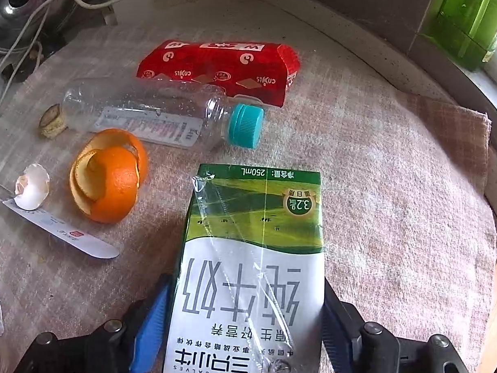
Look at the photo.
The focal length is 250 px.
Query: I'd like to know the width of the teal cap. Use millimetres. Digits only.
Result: 23
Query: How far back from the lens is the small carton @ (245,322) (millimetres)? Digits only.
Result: 93
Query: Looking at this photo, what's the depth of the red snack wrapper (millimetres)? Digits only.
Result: 170
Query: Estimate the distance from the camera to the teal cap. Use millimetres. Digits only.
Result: 166
